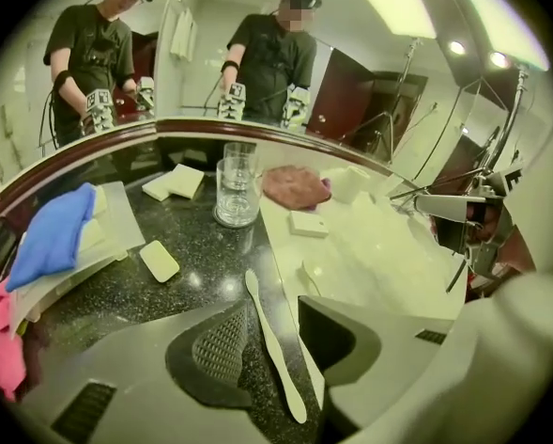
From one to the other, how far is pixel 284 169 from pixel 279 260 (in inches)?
10.12

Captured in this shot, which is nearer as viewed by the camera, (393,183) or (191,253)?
(191,253)

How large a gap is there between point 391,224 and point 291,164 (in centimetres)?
41.2

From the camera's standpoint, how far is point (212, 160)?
0.320 meters

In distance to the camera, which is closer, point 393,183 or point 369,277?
point 369,277

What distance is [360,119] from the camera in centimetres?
151.8

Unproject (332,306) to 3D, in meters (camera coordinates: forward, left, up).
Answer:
(0.072, -0.033, -0.049)

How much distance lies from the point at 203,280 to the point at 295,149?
36.5cm

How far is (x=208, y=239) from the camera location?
20.3cm

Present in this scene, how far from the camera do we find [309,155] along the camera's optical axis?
381 millimetres

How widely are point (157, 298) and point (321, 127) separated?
6.645ft

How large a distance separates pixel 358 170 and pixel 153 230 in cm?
50.2

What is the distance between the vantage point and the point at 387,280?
0.770 ft

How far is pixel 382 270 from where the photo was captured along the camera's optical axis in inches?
9.93

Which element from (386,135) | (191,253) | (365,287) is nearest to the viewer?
(191,253)

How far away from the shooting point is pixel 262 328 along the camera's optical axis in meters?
0.135

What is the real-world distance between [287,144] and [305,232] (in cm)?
23.6

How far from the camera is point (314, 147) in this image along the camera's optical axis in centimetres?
36.5

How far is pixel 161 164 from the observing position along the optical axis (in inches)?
10.83

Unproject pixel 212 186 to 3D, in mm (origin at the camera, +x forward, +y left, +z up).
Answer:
(303, 146, 82)

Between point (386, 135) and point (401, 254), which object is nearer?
point (401, 254)

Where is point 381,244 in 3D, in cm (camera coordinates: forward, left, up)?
(32.1, -27.5, -5.5)

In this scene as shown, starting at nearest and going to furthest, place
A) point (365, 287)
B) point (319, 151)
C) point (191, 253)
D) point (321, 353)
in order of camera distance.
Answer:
point (321, 353) → point (191, 253) → point (365, 287) → point (319, 151)
